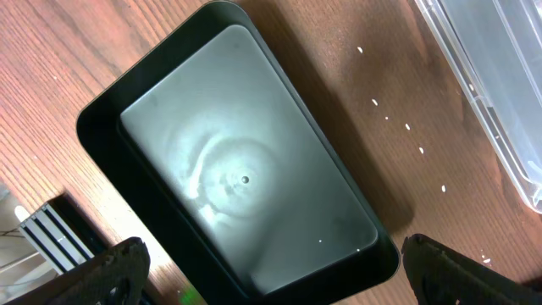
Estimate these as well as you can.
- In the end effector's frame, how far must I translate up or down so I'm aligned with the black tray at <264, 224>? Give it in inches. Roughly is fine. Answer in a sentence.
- The gripper's vertical error to the black tray at <264, 224>, expressed in its own frame, is 5 inches down.
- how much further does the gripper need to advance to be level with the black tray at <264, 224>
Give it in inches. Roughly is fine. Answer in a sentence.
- The black tray at <264, 224> lies ahead of the gripper tips, along the gripper axis, by 6 inches.
